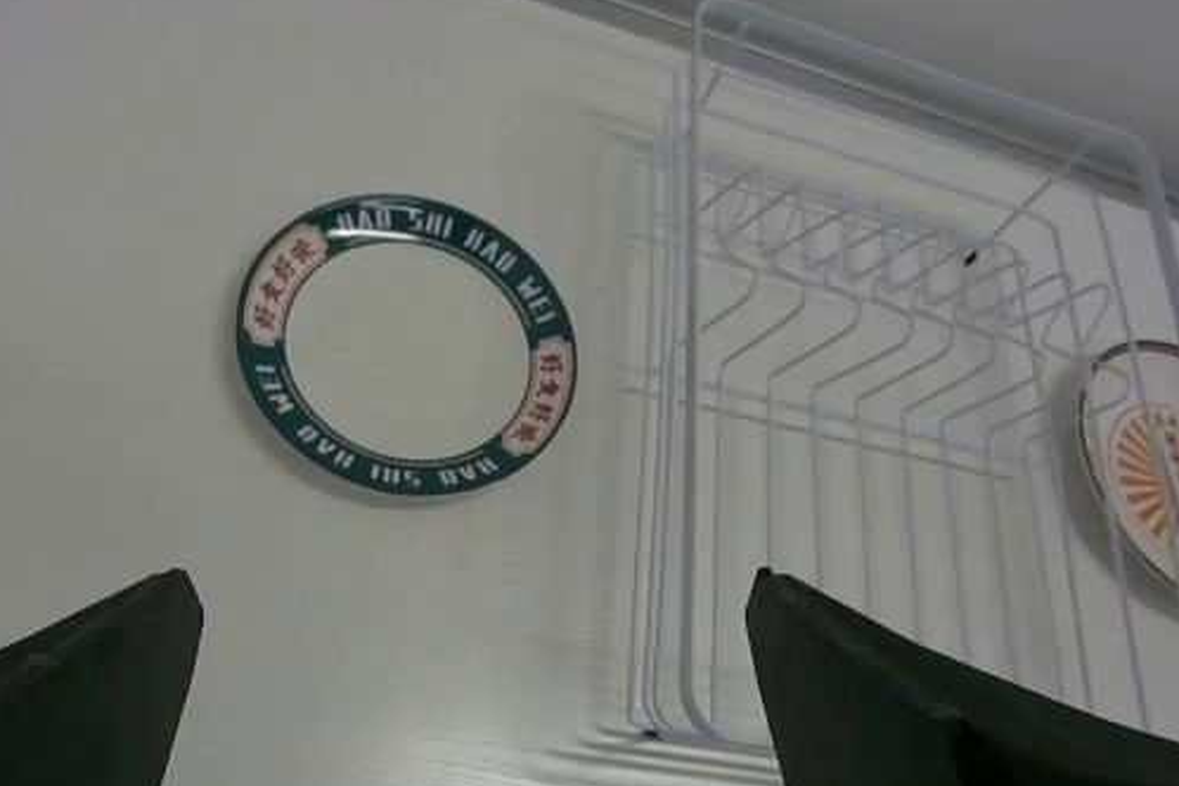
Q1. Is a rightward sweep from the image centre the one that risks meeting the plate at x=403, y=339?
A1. No

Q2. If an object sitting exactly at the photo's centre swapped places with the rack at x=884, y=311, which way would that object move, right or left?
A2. Right

